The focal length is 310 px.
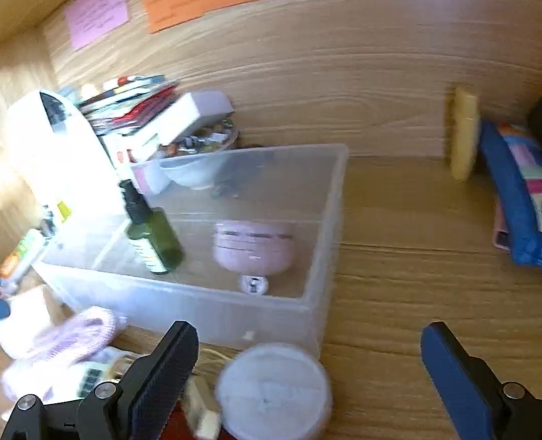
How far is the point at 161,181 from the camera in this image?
1.211 feet

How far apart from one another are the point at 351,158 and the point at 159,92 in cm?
26.2

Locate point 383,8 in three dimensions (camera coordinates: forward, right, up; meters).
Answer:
(0.254, 0.107, 0.224)

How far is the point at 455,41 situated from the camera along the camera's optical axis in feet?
0.800

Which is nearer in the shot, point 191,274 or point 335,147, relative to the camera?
point 335,147

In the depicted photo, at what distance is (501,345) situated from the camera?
6.02 inches

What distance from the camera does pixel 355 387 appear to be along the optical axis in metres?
0.165

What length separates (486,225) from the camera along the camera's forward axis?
9.35 inches

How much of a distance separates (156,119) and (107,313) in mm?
253

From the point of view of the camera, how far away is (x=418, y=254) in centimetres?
23.4

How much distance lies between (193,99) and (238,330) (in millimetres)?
263

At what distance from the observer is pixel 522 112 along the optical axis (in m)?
0.251

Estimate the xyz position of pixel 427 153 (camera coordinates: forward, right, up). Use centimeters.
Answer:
(33.9, 18.8, 8.4)

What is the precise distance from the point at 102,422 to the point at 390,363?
0.170 m

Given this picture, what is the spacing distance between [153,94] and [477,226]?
389 millimetres

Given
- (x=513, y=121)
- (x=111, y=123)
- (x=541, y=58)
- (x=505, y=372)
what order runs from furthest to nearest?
(x=111, y=123)
(x=513, y=121)
(x=541, y=58)
(x=505, y=372)

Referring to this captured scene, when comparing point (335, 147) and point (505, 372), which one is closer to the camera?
point (505, 372)

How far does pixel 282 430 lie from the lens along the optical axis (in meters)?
0.132

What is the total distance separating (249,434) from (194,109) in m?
0.317

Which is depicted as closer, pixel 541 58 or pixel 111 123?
pixel 541 58

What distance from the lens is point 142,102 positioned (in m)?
0.336

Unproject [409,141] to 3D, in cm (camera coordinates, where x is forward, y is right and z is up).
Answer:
(33.9, 16.3, 9.7)

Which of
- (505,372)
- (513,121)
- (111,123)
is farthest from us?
(111,123)
